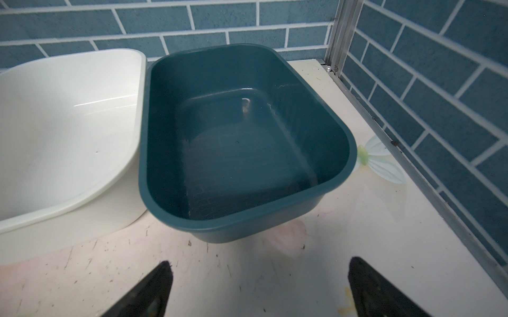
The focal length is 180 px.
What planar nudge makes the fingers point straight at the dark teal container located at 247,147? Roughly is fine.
1 centimetre to the left / 0 centimetres up

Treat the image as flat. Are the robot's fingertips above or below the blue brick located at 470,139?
below

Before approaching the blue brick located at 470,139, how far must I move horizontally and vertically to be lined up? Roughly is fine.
25 centimetres to the right / 2 centimetres up

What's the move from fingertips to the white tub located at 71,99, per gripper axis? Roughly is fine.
27 centimetres to the left / 5 centimetres up / 21 centimetres forward

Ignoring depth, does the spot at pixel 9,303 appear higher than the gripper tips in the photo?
no

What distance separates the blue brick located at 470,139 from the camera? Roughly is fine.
21 centimetres

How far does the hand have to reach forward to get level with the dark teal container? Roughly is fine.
15 centimetres

